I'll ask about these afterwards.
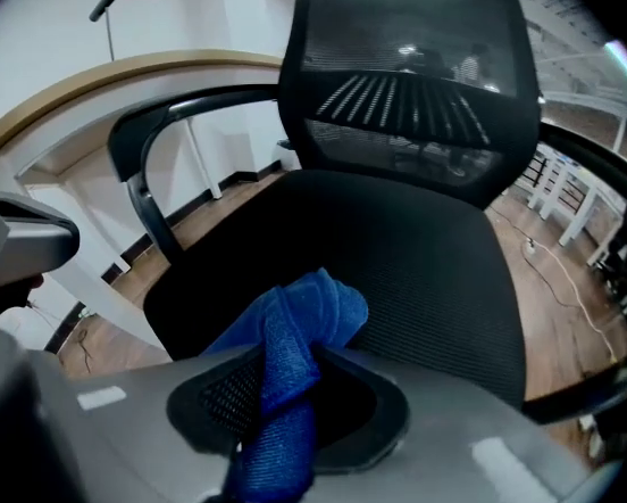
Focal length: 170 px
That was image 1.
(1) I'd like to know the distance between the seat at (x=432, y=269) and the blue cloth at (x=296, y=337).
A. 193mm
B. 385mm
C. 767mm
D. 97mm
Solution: A.
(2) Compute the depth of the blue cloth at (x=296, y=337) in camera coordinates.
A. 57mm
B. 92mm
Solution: B.
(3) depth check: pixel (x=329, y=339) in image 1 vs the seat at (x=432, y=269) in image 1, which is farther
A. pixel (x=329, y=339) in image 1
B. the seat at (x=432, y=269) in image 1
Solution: B.
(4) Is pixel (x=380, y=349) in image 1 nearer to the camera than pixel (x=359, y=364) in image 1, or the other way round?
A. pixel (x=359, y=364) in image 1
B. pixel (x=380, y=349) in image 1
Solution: A.
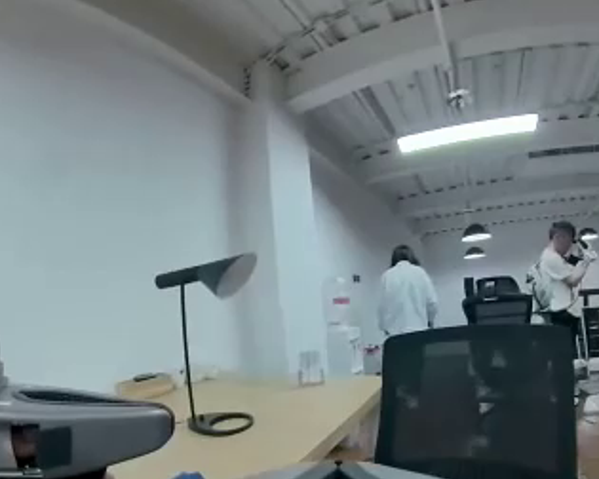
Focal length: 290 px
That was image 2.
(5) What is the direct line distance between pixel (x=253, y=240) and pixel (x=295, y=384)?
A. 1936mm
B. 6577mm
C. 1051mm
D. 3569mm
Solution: C.
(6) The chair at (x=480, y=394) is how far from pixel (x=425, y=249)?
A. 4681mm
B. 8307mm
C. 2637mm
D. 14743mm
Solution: A.
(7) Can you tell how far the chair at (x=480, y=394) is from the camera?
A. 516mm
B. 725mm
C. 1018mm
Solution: A.
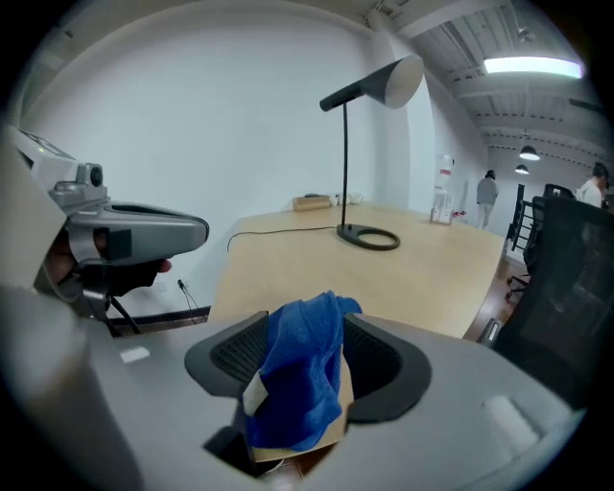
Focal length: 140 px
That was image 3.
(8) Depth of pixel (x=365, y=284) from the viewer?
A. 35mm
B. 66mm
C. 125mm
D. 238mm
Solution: D.
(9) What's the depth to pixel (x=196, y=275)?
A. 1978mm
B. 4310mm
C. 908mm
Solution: C.
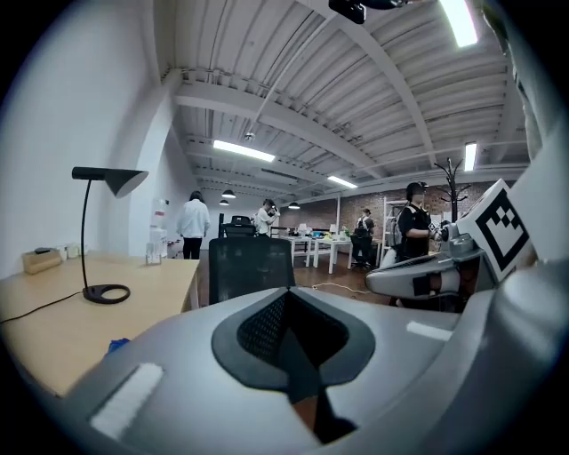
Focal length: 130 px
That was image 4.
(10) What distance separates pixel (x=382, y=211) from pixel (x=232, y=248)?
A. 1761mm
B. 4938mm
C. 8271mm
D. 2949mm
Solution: B.
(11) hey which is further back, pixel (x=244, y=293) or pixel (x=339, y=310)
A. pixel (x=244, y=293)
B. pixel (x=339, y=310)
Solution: A.
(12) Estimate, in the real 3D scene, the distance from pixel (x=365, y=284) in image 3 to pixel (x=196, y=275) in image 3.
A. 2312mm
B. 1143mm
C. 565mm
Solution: B.
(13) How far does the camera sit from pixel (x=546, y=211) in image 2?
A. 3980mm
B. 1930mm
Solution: A.
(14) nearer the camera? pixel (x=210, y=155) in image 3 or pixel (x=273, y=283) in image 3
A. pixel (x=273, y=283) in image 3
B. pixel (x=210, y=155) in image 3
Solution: A.
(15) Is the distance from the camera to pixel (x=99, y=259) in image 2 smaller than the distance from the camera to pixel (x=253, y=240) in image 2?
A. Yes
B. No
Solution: A.
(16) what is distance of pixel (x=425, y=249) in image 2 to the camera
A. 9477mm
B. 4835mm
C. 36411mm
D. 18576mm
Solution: B.
